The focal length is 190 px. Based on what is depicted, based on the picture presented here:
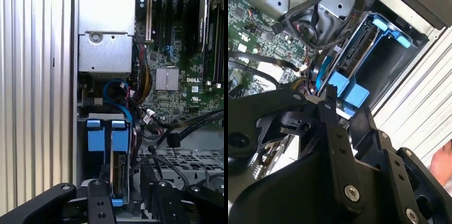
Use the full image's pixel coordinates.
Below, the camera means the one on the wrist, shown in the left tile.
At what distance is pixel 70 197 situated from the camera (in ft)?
0.337

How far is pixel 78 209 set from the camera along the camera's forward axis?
10.4cm

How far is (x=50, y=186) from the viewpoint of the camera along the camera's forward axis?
0.395 meters

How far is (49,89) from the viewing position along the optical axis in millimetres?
381

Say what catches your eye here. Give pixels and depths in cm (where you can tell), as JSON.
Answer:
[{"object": "blue wire", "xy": [105, 88]}, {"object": "disk", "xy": [120, 174], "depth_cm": 24.3}, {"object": "black plug", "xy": [172, 139], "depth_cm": 17.7}]

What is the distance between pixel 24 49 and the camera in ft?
1.226

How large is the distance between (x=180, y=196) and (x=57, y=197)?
0.073 meters

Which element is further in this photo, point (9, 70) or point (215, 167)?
point (9, 70)

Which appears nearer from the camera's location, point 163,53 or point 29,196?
point 163,53

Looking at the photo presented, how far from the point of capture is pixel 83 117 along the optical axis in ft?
0.793

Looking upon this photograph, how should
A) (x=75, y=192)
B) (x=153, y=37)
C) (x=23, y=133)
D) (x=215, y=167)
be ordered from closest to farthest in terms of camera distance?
(x=75, y=192), (x=215, y=167), (x=153, y=37), (x=23, y=133)

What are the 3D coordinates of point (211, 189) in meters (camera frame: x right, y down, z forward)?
(0.150, 0.116, 0.275)

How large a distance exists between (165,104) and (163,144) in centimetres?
8.6

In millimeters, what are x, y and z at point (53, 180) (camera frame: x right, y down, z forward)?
(-125, 148, 394)

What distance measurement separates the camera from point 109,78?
27.0cm

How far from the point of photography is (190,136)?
1.272ft

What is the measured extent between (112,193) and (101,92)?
0.491 feet

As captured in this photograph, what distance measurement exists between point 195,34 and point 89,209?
30.9cm
